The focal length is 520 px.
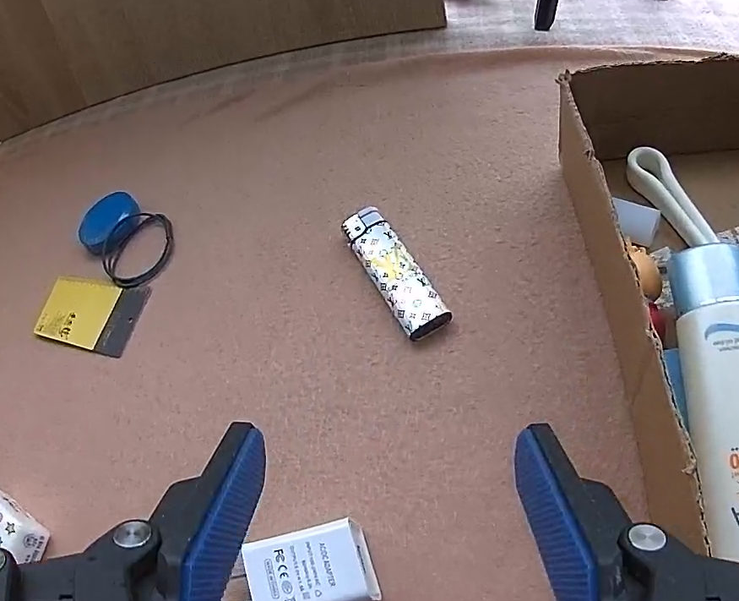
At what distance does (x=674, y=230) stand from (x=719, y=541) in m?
0.157

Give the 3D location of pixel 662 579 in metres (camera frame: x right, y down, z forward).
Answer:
(0.044, 0.042, 0.062)

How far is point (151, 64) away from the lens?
444 millimetres

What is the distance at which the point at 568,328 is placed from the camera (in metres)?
0.230

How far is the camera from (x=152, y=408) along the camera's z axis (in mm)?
261

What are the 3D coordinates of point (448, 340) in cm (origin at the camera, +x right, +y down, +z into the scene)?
(3.7, 1.9, 24.2)

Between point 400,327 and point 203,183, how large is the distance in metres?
0.192

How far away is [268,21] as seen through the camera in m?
0.406

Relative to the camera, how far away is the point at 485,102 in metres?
0.324

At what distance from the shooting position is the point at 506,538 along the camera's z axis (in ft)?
0.619

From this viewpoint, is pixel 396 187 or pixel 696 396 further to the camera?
pixel 396 187

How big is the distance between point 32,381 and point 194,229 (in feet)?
0.500

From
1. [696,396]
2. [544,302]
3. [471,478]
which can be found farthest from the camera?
[544,302]

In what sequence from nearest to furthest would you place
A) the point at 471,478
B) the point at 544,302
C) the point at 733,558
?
the point at 733,558, the point at 471,478, the point at 544,302

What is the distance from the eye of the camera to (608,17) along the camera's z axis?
0.366 metres

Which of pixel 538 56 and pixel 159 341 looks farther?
pixel 538 56

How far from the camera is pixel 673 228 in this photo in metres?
0.232

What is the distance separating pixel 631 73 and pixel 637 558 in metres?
0.242

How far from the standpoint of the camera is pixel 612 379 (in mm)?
212

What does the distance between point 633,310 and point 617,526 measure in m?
0.116

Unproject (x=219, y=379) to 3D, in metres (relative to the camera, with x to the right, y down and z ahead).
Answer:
(-0.078, 0.041, 0.261)

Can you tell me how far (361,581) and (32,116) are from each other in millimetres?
601

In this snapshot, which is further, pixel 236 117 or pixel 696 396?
pixel 236 117
